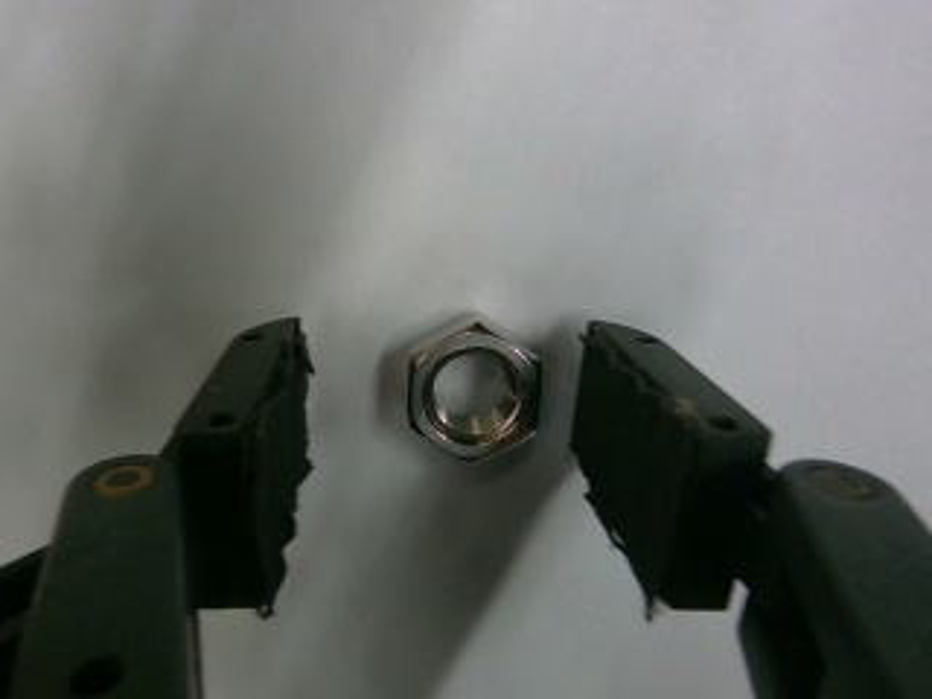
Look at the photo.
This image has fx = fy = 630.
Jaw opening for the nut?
2.1 cm

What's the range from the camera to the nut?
10.7 cm

